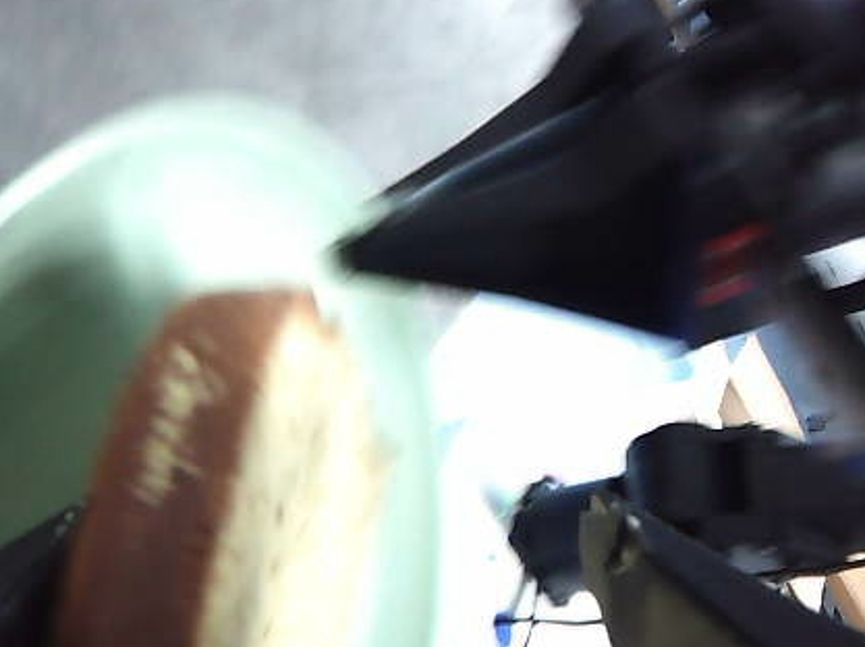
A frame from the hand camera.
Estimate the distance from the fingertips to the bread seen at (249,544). 0.036 metres
